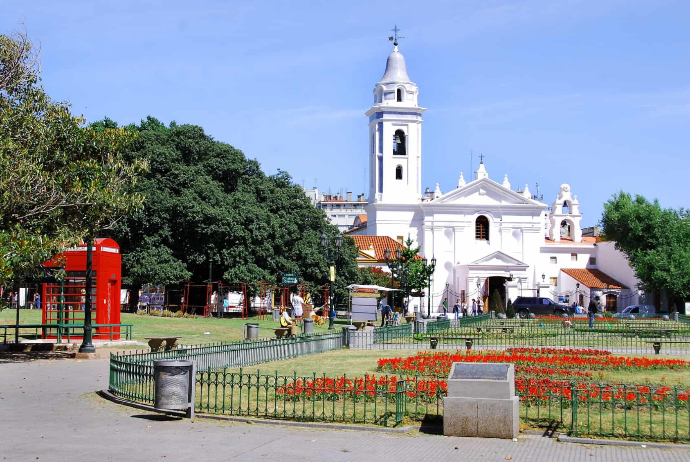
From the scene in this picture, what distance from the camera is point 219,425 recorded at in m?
11.0

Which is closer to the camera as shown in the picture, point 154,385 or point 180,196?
point 154,385

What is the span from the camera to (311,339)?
22017mm

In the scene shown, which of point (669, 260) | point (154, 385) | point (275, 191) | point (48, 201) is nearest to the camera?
point (154, 385)

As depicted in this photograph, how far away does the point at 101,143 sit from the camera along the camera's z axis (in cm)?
1967

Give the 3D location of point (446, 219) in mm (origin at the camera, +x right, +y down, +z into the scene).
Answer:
(9143, -990, 70546)

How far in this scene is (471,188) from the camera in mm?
70676

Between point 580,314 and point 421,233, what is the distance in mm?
20984

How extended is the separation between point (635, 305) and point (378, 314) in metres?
24.4

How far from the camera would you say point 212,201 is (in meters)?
43.3

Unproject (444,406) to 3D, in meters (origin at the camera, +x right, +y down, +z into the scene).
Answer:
(1.32, 2.33, 10.43)

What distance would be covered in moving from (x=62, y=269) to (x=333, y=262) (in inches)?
956

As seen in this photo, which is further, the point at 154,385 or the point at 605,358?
the point at 605,358

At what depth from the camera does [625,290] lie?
2725 inches

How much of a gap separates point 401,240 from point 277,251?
26.8 m

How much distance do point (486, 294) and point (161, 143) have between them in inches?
1272

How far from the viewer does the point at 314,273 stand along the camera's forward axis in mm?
47263

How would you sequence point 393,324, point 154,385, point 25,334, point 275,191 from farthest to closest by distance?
point 275,191, point 393,324, point 25,334, point 154,385

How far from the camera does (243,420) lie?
11221mm

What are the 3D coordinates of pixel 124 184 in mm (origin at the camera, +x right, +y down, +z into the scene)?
(-5906, -1252, 20955)

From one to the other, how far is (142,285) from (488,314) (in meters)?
19.6

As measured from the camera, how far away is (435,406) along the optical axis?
12.3 meters

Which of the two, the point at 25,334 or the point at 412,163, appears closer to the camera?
the point at 25,334
